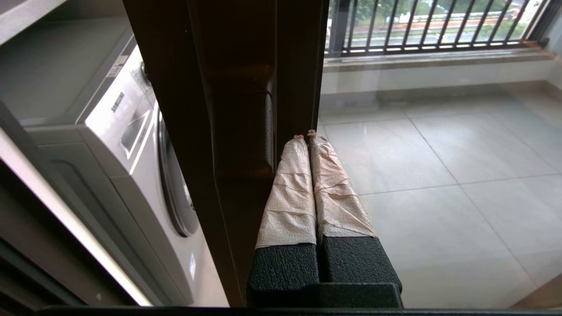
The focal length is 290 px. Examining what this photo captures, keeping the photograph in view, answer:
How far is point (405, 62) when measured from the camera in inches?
72.93

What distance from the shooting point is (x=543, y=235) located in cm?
134.8

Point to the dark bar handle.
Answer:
(264, 127)

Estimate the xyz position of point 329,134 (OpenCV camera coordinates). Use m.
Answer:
(0.288, -0.188, 1.793)

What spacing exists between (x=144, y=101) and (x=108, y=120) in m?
0.136

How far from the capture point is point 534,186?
5.147 feet

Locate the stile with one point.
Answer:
[237, 65]

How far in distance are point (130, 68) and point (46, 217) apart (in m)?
0.452

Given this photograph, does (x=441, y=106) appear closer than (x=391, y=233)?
No

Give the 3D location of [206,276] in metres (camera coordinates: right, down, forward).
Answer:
(-0.311, 0.452, 1.145)

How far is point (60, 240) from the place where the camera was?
0.978 ft

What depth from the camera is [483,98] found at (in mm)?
2081

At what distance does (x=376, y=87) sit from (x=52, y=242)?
193.4cm

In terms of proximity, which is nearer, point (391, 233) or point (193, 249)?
point (193, 249)

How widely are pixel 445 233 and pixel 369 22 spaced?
1.305 metres

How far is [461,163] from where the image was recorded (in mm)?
1669

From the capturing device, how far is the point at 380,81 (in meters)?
1.890

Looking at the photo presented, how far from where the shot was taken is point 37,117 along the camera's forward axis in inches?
19.08

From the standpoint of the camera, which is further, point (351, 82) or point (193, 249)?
point (351, 82)
